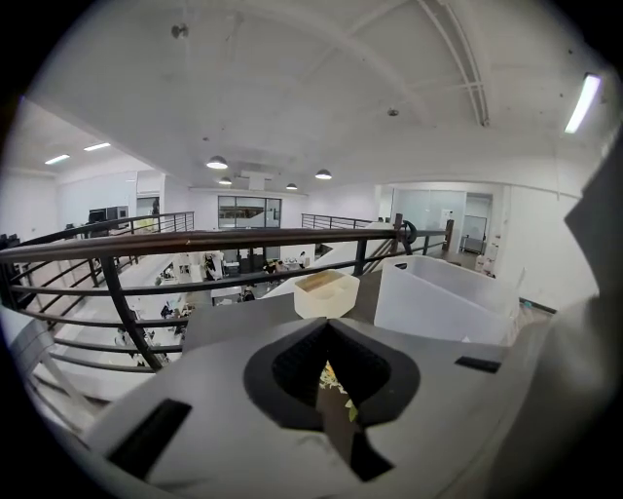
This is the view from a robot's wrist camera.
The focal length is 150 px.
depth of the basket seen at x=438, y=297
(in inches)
Around 9.7 inches
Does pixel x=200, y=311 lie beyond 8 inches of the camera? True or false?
True
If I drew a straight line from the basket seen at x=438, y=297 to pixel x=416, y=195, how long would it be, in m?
Around 5.632 meters
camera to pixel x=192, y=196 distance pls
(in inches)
Around 188.8 inches
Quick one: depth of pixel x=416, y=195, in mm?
Around 4532 millimeters
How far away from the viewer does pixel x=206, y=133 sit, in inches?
Around 101.3 inches
